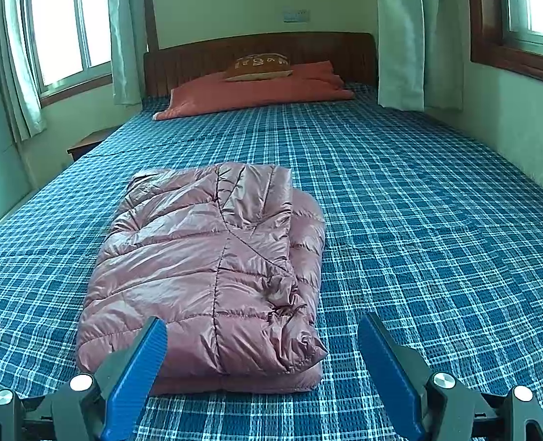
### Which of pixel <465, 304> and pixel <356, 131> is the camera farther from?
Pixel <356, 131>

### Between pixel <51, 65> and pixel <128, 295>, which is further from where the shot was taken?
Pixel <51, 65>

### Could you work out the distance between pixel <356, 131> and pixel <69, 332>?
88.7 centimeters

